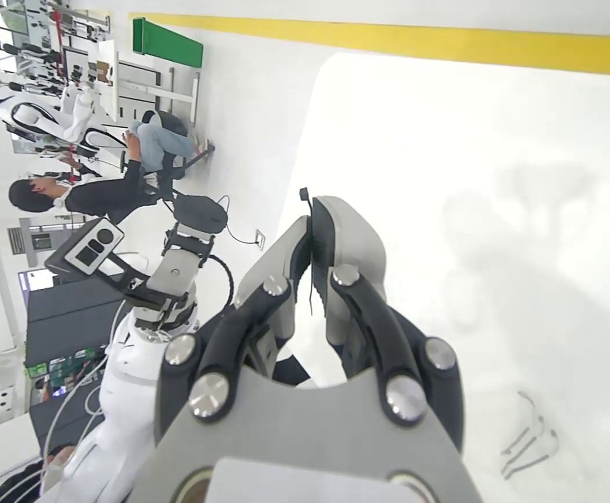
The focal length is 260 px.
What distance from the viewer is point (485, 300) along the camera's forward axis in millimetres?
305

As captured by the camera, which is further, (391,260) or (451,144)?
(391,260)

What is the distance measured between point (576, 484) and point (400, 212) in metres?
0.324

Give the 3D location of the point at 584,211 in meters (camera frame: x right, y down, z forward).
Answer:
(0.255, -0.038, 0.227)

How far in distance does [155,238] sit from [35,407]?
2991 millimetres

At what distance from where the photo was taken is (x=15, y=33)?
4.139 m

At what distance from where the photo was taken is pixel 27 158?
16.871 feet

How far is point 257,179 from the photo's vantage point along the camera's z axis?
5.657 ft

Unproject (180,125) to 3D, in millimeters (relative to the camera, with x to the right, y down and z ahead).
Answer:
(-1224, -1250, 2384)

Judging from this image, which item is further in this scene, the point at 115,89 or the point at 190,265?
the point at 115,89

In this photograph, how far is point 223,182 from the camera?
206.0 centimetres

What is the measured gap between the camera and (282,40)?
4.295 ft

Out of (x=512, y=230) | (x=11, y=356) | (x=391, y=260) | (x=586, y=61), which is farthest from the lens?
(x=11, y=356)

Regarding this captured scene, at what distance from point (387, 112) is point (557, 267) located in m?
0.261

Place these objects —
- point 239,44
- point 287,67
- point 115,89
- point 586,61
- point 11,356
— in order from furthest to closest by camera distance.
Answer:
point 11,356 > point 115,89 > point 239,44 > point 287,67 > point 586,61

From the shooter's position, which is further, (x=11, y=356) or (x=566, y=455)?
(x=11, y=356)

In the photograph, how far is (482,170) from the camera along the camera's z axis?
27.4 centimetres

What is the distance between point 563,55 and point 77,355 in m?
6.231

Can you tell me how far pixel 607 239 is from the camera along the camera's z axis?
0.728 feet

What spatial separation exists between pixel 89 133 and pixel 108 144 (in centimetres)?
14.7

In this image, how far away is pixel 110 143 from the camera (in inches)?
87.12

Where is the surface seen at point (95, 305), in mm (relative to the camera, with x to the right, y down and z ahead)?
(-3575, 869, 4675)

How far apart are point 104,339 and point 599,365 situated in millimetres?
5758
